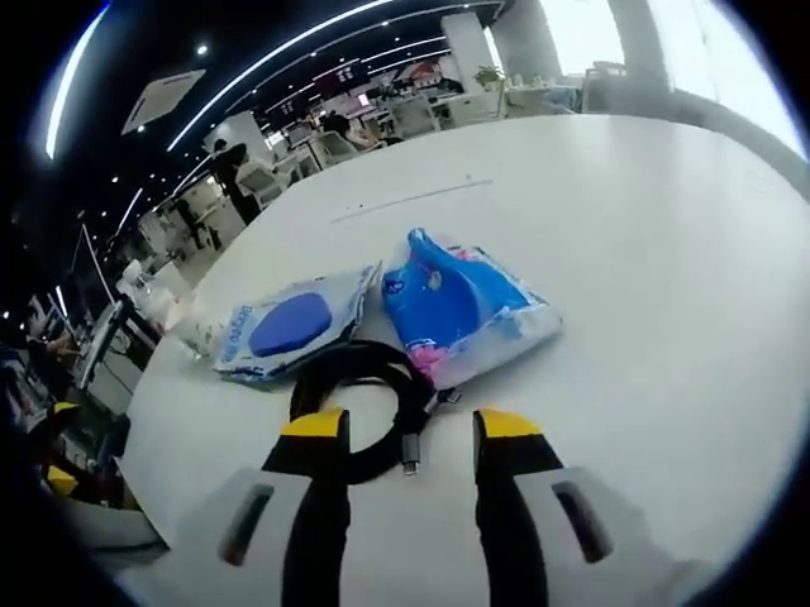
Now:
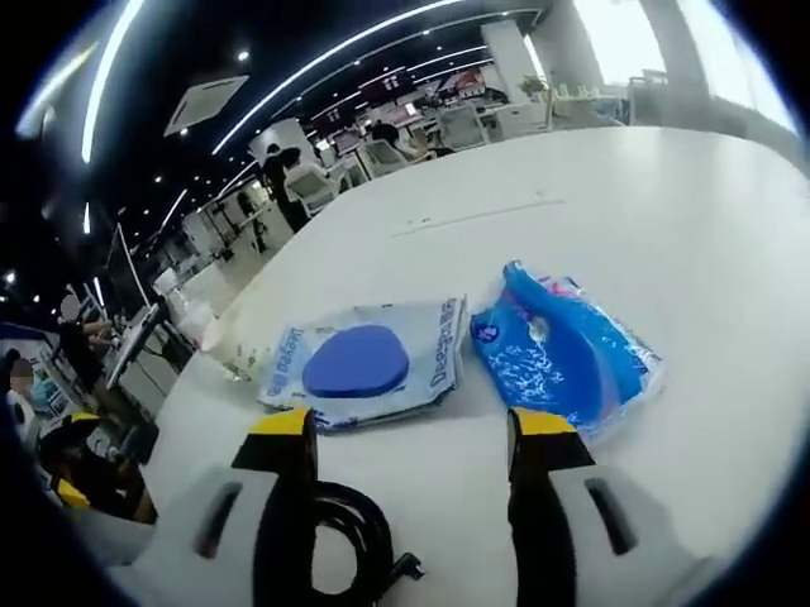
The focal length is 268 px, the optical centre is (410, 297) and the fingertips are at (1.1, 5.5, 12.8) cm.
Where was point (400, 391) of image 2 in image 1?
[320, 338]
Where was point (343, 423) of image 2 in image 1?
[275, 370]
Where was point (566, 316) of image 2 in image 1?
[455, 267]
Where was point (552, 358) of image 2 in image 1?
[442, 300]
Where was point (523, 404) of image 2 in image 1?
[416, 340]
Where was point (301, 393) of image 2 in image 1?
[248, 356]
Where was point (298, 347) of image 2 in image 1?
[246, 320]
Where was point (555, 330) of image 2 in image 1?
[446, 278]
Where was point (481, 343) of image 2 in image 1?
[388, 295]
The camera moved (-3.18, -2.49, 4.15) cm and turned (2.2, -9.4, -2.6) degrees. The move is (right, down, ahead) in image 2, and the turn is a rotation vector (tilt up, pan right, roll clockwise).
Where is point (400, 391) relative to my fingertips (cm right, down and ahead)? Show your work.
In image 1: (320, 338)
Lens distortion: small
With the camera's turn undone = (320, 338) rotated by (-2.2, 9.4, 2.6) degrees = (364, 344)
Shift in y = 344 - 391 = -47 px
Pixels from centre = 344 - 297 = 47 px
Depth = (focal length * move down - pixels from centre * move ahead) / shift = (268 * (-2.49) - 47 * 4.15) / (-47) = (-667.32 - 195.05) / (-47) = -862.37 / (-47) = 18.3 cm
Right of the camera ~ -0.7 cm
Down from the camera ~ 6.7 cm
Offset = (right, down, depth) - fingertips = (-0.7, 6.7, 18.3) - (1.1, 5.5, 12.8) = (-1.8, 1.2, 5.5) cm
Between the fingers? no
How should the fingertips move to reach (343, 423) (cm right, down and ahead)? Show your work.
In image 1: (275, 370)
Lens distortion: too large to triangulate
Estimated depth ~ 18.9 cm
Right of the camera ~ -5.2 cm
Down from the camera ~ 9.9 cm
Offset = (right, down, depth) - fingertips = (-5.2, 9.9, 18.9) - (1.1, 5.5, 12.8) = (-6.3, 4.4, 6.1) cm
Between the fingers? no
